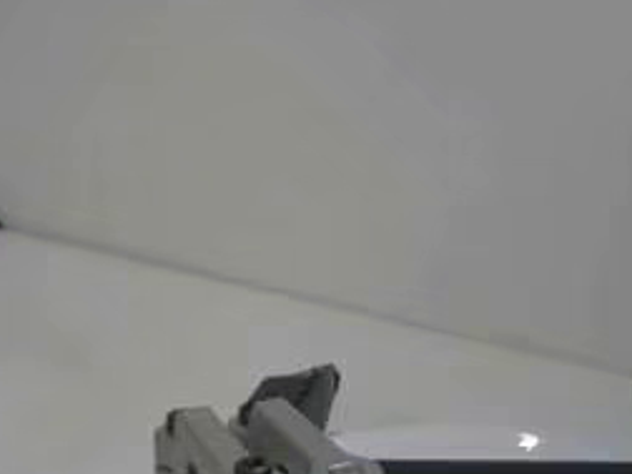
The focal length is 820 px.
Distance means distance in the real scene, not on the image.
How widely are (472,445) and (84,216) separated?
0.331m

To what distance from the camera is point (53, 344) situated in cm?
49.0

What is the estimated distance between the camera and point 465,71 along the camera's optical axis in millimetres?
488

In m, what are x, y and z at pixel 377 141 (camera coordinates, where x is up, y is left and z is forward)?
(0.061, -0.040, 0.522)

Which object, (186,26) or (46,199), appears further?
(46,199)

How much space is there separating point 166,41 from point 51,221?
0.163m

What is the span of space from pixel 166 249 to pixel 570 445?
308mm

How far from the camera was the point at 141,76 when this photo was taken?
566 millimetres

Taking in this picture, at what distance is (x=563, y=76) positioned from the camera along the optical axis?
469mm

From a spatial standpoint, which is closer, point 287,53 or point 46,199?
point 287,53

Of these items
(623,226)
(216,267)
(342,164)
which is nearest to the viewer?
(623,226)

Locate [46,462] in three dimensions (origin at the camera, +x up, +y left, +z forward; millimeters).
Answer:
(-99, 116, 393)

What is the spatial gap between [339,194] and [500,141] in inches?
4.41

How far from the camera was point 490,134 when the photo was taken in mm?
495

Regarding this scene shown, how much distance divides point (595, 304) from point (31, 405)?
0.323m

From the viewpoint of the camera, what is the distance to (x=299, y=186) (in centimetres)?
55.1

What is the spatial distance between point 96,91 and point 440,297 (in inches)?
10.61

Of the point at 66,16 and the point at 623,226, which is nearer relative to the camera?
the point at 623,226

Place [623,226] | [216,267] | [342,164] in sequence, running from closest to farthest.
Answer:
[623,226]
[342,164]
[216,267]

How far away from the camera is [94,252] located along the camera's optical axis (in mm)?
615

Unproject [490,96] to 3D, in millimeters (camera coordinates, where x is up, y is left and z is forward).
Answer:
(86, -106, 488)

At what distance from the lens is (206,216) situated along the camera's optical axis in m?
0.581

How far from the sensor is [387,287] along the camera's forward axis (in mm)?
551
